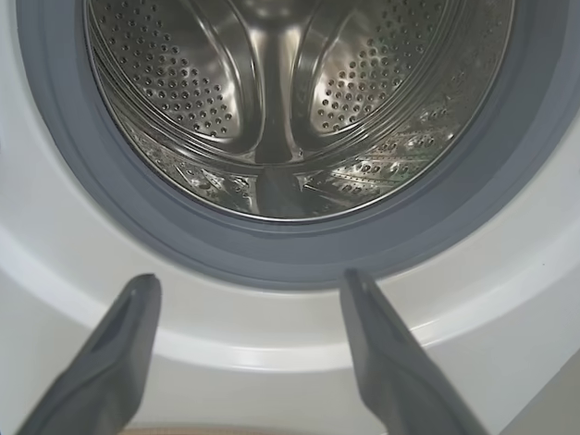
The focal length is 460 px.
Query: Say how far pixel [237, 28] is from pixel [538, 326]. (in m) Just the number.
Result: 0.43
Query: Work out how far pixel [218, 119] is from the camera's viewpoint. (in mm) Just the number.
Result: 591
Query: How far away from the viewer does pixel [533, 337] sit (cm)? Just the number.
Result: 39
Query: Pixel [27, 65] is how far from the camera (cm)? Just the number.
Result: 23
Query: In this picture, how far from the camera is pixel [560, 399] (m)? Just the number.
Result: 0.71
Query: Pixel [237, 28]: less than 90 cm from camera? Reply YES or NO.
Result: YES.
